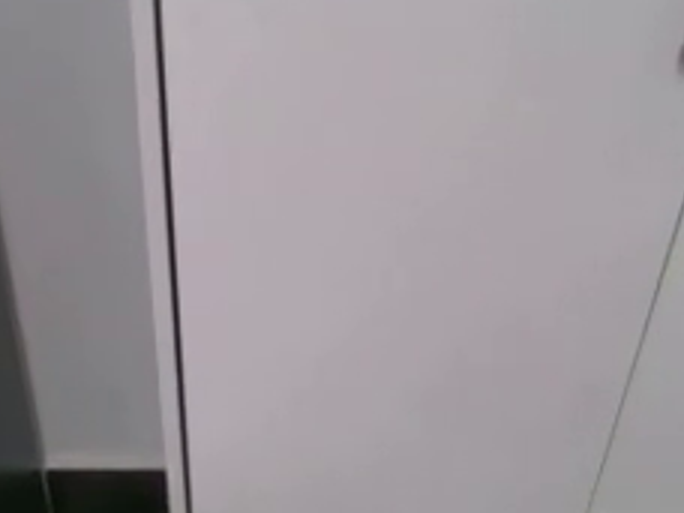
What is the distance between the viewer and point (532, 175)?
44.6 centimetres

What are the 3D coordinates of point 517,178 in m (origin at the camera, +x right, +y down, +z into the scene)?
(0.076, -0.034, 0.446)

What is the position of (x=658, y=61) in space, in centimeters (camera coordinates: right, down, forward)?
(12.9, -7.9, 42.1)

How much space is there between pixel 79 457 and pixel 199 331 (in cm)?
45.4

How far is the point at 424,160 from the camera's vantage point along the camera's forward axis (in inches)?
17.21

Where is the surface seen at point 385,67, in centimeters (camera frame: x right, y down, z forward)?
(1.7, -7.6, 41.1)

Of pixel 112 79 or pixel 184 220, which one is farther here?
pixel 112 79

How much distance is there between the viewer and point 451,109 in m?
0.42

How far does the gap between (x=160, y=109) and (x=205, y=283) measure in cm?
9.1

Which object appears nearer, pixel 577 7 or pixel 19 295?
pixel 577 7

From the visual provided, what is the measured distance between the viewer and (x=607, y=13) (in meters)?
0.41

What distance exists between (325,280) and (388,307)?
35mm

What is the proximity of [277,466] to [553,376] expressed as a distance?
15.4cm

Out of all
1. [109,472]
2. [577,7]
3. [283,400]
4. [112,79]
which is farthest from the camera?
[109,472]

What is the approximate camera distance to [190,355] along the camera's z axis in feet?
1.60

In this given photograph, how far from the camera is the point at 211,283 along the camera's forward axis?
464mm

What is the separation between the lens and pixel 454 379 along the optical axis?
509 mm

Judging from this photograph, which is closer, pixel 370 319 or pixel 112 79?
pixel 370 319

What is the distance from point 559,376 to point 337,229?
0.489 ft

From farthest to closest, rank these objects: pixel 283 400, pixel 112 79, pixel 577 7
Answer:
pixel 112 79 → pixel 283 400 → pixel 577 7

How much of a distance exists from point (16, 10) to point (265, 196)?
1.011ft

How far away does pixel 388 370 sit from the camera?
50.3 cm

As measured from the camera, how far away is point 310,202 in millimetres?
444
